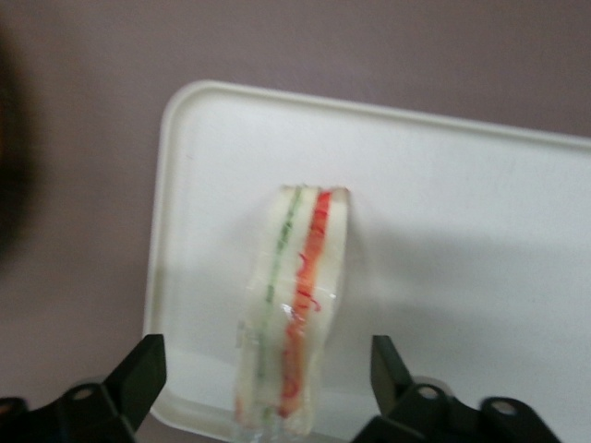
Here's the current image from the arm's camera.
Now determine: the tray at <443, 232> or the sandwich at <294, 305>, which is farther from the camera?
the tray
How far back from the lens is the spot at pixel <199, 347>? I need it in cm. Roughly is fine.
28 cm
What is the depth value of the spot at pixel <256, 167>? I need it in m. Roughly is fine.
0.25 m
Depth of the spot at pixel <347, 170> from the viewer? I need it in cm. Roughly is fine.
24 cm
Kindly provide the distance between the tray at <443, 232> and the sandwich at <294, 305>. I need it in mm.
117 mm
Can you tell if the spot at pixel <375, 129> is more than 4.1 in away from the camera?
yes
